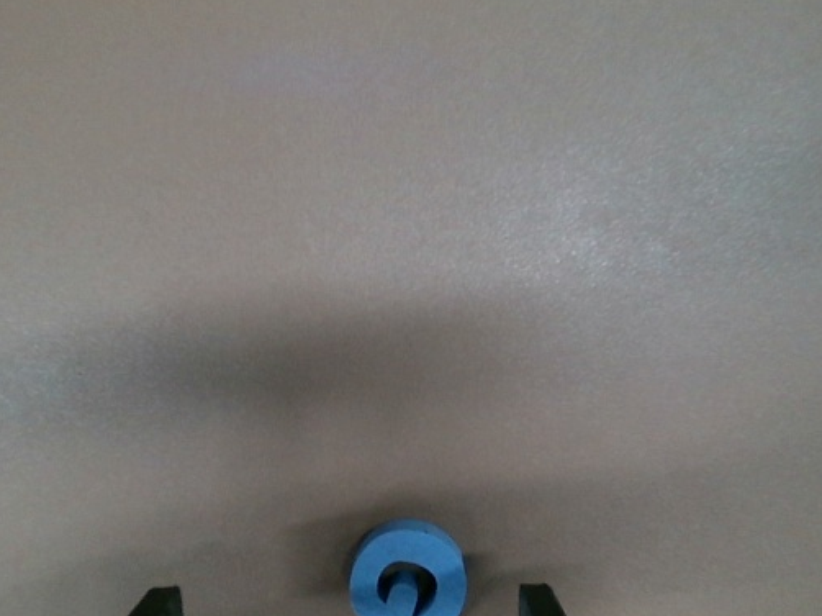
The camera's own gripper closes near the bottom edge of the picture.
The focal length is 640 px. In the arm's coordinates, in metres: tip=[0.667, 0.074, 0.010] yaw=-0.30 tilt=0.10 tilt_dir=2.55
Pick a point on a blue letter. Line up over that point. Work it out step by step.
Blue letter: at (410, 580)
Going straight down, the gripper lands at: (356, 585)
Error right in the picture ≈ 0.014 m
Error up in the picture ≈ 0.001 m
Picture right, in the arm's axes = (cos(yaw), sin(yaw)) = (cos(-0.30), sin(-0.30)) = (0.955, -0.296)
Picture up, in the arm's axes = (-sin(yaw), cos(yaw)) = (0.296, 0.955)
Move = error right * picture right + error up * picture up = 0.014 * (0.955, -0.296) + 0.001 * (0.296, 0.955) = (0.014, -0.003) m
Target = tip + move = (0.667, 0.074) + (0.014, -0.003) = (0.681, 0.071) m
Distance to move = sqrt(0.014^2 + (-0.003)^2) = 0.014 m
Lined up before the move (within 0.02 m)? 0.014 < 0.02, so yes
